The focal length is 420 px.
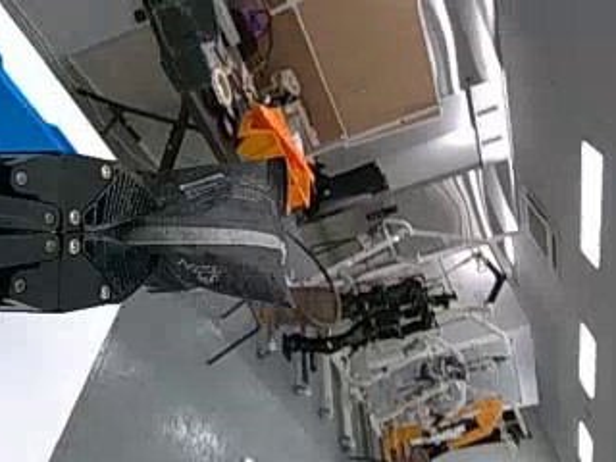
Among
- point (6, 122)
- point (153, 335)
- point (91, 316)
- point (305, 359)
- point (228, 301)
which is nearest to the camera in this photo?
point (6, 122)

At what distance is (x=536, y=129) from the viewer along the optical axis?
4275 mm

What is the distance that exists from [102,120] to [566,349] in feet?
19.177

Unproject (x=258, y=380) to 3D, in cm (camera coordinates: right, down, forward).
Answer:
(-33.6, 101.1, 281.5)

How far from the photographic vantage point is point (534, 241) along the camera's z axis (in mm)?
5343

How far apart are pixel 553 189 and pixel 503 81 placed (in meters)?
1.203

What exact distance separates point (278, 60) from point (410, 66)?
106.4 centimetres

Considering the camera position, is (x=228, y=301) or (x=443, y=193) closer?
(x=228, y=301)

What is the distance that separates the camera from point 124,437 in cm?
156.9

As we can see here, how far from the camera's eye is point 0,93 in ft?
1.477

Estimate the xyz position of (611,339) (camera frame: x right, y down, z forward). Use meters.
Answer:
(2.942, 1.060, 4.192)

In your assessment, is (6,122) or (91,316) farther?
(91,316)

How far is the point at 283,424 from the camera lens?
2.960 meters

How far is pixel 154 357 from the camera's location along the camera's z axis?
1.897 meters

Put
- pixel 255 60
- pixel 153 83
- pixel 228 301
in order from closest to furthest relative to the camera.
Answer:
pixel 153 83, pixel 228 301, pixel 255 60

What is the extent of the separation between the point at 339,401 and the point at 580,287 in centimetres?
277.5

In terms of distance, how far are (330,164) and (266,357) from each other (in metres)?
3.246

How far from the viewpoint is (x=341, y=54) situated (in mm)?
3309

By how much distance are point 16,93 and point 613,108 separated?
3630 millimetres

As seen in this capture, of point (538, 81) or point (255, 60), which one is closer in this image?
point (255, 60)

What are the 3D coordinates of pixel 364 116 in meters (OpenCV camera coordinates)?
(0.480, -0.983, 3.607)

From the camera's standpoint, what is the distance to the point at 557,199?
434.8 cm

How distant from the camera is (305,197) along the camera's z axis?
4.998ft
